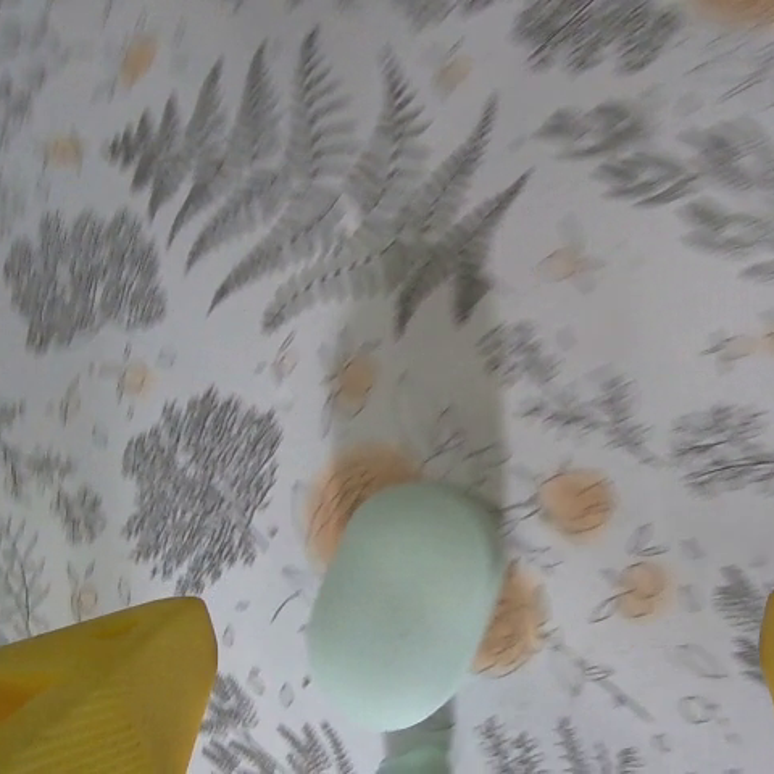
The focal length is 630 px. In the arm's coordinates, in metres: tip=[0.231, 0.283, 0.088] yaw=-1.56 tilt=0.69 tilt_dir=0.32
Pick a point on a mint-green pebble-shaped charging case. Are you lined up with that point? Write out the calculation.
Mint-green pebble-shaped charging case: at (405, 602)
Where the gripper would land if lowered straight down: (556, 579)
Gap right in the image ~ -0.033 m
Gap up in the image ~ -0.003 m
Image right, in the arm's axes = (cos(yaw), sin(yaw)) = (cos(-1.56), sin(-1.56)) = (0.011, -1.000)
Image up, in the arm's axes = (-sin(yaw), cos(yaw)) = (1.000, 0.011)
Move = gap right * image right + gap up * image up = -0.033 * (0.011, -1.000) + (-0.003) * (1.000, 0.011) = (-0.003, 0.033) m
Goal = tip + move = (0.231, 0.283) + (-0.003, 0.033) = (0.228, 0.316) m
Distance to move = sqrt((-0.003)**2 + 0.033**2) = 0.033 m
Lined up (within 0.02 m)? 0.033 >= 0.02, so no
